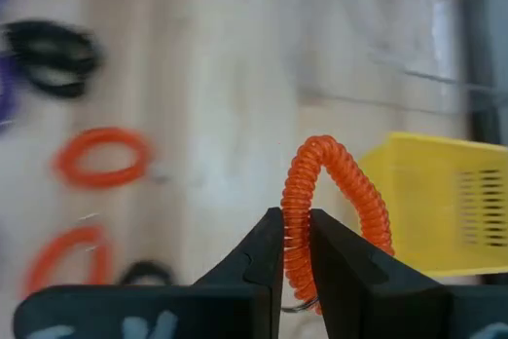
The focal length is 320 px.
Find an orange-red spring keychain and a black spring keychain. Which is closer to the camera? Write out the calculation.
Orange-red spring keychain: at (321, 150), depth ≈ 11.2 cm
Black spring keychain: at (52, 47), depth ≈ 21.2 cm
Compare the depths: 11.2 < 21.2
Closer to the camera: orange-red spring keychain
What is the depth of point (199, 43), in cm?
25.9
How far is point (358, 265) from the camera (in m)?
0.067
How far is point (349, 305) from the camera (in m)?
0.068
